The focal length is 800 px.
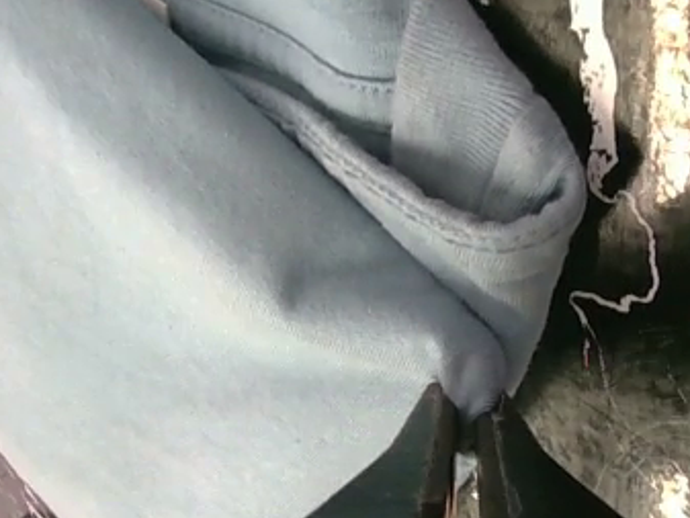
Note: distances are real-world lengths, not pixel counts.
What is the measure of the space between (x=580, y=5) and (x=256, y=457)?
0.389ft

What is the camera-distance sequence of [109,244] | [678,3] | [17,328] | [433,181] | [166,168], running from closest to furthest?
1. [678,3]
2. [433,181]
3. [166,168]
4. [109,244]
5. [17,328]

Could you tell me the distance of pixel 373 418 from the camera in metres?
0.150

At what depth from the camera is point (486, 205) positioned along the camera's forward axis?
13.0 cm

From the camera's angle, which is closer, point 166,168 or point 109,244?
point 166,168

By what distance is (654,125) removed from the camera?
0.113 m

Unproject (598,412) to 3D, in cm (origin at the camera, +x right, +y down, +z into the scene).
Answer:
(4.7, 2.9, 14.4)

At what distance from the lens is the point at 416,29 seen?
0.126 metres

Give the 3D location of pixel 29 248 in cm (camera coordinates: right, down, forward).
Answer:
(-7.4, -0.2, 20.5)

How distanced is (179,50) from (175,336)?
5.9 centimetres

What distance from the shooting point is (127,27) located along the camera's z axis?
0.539 feet

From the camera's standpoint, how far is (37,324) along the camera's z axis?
0.220 metres

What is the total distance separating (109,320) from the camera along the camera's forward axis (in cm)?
19.5

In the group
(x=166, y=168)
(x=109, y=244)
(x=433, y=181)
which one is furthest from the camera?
(x=109, y=244)

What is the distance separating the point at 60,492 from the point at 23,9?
15.2 cm

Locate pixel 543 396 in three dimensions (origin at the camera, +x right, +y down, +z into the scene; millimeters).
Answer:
(39, 27, 153)

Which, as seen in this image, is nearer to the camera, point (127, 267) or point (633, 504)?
point (633, 504)

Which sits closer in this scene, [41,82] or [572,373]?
[572,373]

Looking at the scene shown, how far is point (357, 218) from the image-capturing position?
146mm

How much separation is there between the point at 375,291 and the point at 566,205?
37 mm

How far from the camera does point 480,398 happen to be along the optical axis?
5.20 inches

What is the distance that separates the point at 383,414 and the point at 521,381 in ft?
0.095

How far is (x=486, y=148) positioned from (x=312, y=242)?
0.123 feet
